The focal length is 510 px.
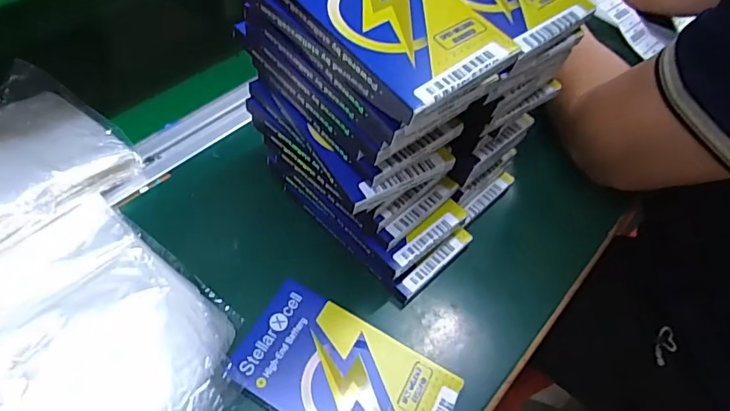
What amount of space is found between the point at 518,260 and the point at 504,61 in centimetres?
38.1

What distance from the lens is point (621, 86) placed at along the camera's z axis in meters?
0.398

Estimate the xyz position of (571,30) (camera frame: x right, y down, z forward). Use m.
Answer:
(0.124, -0.106, 0.310)

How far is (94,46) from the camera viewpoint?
2.391ft

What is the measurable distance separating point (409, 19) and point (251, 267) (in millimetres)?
231

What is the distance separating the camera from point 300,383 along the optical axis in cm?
31.5

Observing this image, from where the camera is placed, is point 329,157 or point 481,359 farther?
point 481,359

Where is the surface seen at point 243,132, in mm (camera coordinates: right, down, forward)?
(-108, -65, 439)

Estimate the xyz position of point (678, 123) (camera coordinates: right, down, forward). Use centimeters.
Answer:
(20.6, -5.5, 34.7)

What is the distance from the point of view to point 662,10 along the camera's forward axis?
615 millimetres

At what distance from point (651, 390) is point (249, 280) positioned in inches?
17.31

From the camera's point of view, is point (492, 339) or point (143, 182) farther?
point (492, 339)

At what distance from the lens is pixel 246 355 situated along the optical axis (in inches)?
12.56

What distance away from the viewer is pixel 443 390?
1.065 feet

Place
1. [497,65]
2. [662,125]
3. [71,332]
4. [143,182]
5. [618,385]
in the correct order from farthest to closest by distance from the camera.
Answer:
[618,385] → [143,182] → [662,125] → [71,332] → [497,65]

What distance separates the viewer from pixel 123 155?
37.7 cm

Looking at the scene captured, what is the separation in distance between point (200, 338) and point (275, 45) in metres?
0.190

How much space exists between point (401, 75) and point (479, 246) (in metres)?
0.421

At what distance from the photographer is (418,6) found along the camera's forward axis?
26.6 centimetres

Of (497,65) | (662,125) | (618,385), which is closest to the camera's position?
(497,65)

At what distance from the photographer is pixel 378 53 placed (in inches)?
9.69

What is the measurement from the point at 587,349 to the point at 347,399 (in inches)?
15.92

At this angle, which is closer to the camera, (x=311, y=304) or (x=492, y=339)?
(x=311, y=304)
